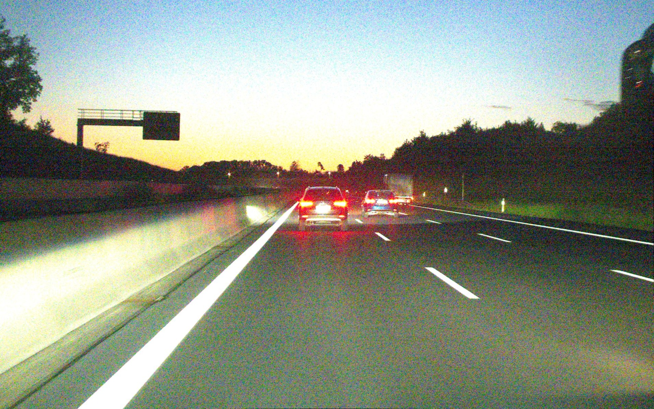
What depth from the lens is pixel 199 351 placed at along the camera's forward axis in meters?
10.8

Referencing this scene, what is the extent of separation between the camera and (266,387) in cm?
884

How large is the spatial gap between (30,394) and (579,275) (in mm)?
13523

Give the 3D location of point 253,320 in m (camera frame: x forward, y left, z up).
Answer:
(13.32, 0.81, -1.36)

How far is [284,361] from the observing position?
10374 millimetres

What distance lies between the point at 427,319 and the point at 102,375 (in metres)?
5.18

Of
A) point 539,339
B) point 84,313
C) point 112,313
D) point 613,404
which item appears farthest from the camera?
point 112,313

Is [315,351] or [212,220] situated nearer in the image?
[315,351]

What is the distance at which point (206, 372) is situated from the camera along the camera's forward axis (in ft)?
31.5

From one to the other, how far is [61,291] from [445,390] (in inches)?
201

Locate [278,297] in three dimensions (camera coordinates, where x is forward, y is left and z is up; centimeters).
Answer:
(1616, 64, -133)

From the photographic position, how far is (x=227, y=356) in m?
10.5

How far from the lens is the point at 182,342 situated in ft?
37.6

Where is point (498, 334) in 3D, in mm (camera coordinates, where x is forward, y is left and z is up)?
(12340, -1837, -1404)

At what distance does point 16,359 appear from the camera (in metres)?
9.73

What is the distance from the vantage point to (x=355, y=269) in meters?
21.9

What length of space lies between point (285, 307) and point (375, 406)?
264 inches

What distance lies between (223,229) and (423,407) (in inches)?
960

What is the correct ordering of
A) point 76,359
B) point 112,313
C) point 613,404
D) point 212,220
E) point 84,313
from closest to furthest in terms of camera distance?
point 613,404
point 76,359
point 84,313
point 112,313
point 212,220

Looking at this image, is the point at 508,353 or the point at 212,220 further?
the point at 212,220

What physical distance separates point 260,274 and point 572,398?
38.8 feet

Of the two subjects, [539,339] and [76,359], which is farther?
[539,339]

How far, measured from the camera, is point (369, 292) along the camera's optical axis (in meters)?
17.1
